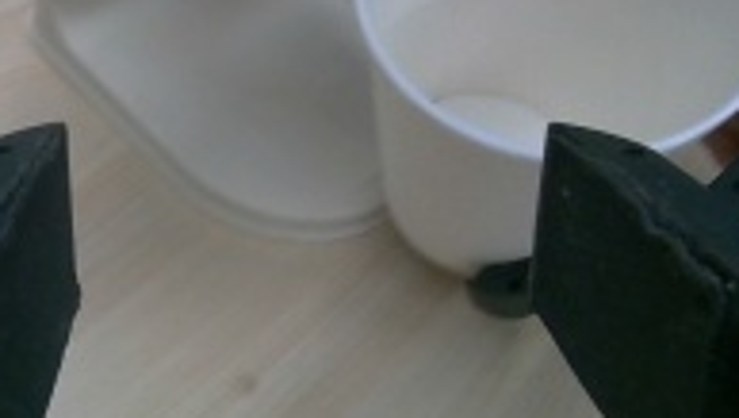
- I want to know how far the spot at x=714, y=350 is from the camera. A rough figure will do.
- From the lens, the spot at x=714, y=350 is about 7 centimetres away.
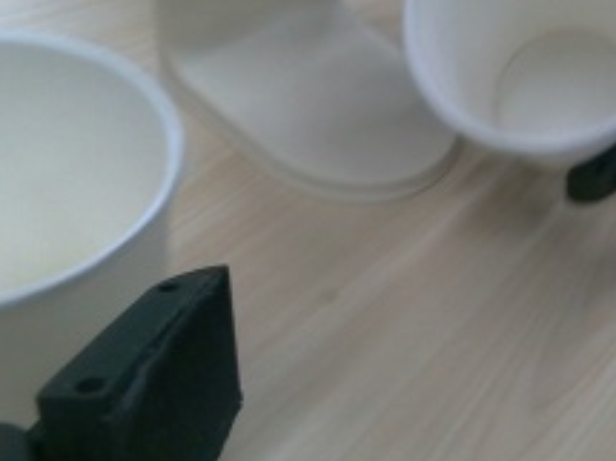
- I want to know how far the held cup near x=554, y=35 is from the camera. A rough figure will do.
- From the lens, the held cup near x=554, y=35 is about 24 centimetres away.
